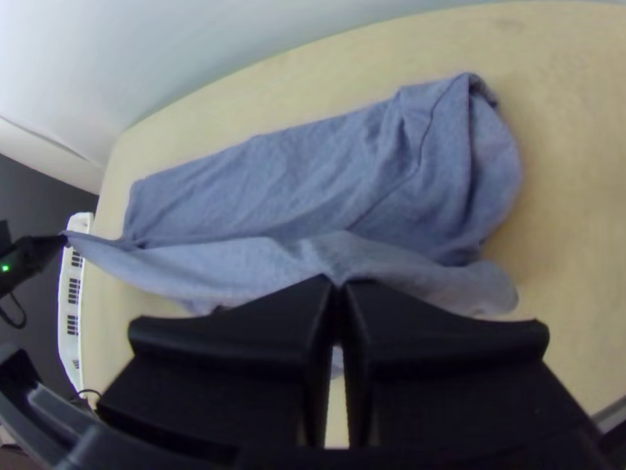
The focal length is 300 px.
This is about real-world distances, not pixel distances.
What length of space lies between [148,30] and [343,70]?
0.35 metres

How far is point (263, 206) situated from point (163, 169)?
272 mm

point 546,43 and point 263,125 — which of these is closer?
point 546,43

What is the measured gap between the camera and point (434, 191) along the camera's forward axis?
198 millimetres

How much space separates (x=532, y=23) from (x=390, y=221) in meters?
0.27

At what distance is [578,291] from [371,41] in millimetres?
332

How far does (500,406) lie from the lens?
3.1cm

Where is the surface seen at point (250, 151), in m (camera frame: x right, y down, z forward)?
(-0.073, -0.094, 0.331)

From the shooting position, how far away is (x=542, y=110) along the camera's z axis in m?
0.18

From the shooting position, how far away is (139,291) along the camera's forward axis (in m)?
0.43

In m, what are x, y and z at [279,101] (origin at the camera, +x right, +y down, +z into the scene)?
(-0.044, -0.164, 0.344)

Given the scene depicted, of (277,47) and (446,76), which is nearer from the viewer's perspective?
(446,76)

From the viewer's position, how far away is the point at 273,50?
40.9cm

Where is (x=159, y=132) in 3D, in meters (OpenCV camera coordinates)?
(-0.308, -0.190, 0.509)

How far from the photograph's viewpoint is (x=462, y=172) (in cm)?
18.3

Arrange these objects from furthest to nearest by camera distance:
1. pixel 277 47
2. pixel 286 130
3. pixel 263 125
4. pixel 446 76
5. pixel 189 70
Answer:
pixel 189 70 → pixel 277 47 → pixel 263 125 → pixel 286 130 → pixel 446 76

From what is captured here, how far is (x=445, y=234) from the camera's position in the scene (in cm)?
19.7

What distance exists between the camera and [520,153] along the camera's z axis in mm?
192

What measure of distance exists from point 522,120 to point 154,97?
2.165ft

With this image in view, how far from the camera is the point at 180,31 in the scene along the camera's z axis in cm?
36.2

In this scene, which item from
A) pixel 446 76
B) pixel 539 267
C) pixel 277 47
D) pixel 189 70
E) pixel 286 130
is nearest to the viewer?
pixel 539 267

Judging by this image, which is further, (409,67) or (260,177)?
(260,177)

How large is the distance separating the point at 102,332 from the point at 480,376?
2.336 ft
